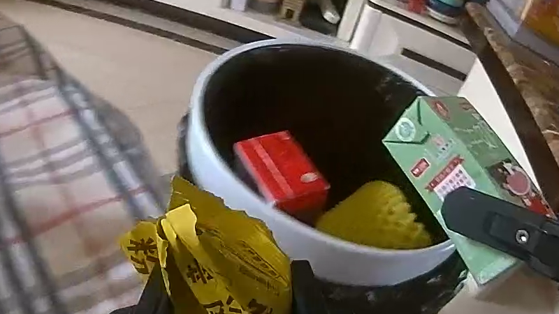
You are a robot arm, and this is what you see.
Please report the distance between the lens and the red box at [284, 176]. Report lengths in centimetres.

21.6 centimetres

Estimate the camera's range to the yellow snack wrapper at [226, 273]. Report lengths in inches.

3.8 inches

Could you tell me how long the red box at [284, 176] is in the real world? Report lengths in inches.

2.1 inches

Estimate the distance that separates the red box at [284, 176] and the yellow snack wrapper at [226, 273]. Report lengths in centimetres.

12.5 centimetres

